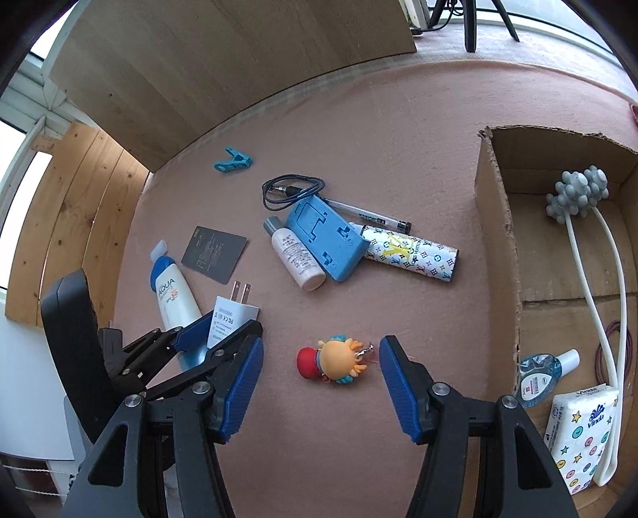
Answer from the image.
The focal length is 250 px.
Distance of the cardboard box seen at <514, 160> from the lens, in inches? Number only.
4.1
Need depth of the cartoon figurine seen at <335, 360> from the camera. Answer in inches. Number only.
5.8
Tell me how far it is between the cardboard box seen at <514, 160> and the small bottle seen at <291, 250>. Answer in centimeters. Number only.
17.0
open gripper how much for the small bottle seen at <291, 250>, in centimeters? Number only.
2.0
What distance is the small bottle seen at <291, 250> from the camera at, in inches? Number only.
7.1
